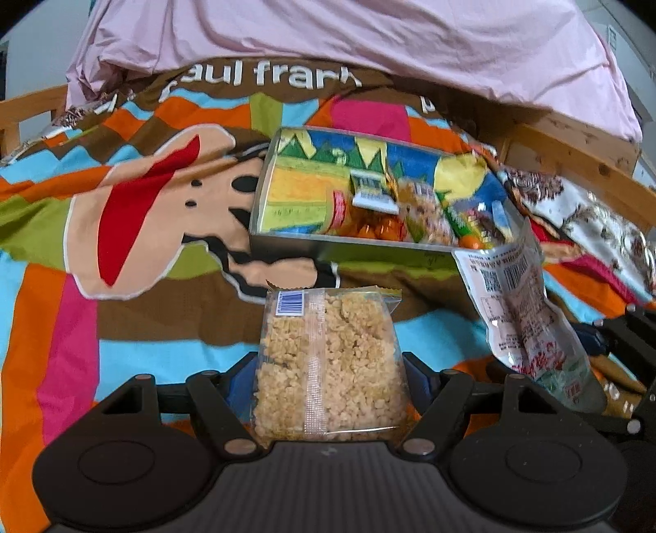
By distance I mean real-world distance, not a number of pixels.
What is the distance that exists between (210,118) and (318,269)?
301 millimetres

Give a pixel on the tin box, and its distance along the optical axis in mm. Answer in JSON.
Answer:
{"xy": [369, 246], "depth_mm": 274}

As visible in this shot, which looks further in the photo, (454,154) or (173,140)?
(454,154)

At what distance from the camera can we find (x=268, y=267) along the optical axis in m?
0.27

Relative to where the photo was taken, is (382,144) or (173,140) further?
(382,144)

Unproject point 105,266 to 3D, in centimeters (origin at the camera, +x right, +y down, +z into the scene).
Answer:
(-18.5, -1.5, 20.0)

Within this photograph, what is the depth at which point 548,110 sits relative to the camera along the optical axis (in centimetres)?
48.6

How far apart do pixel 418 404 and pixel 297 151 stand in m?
0.40

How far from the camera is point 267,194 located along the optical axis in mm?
346

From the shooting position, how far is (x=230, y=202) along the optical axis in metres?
0.32

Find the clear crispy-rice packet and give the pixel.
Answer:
(328, 361)

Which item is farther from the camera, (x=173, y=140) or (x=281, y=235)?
(x=173, y=140)

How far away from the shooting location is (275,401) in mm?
121

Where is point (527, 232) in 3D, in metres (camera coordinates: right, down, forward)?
(0.140, -0.037, 0.181)

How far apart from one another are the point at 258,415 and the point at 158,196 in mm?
262

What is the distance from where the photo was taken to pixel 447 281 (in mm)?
284

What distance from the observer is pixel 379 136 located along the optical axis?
0.46 m

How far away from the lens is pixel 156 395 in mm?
75

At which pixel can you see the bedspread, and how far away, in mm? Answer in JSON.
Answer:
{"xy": [135, 320], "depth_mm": 168}

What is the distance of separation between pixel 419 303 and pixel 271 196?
0.21m
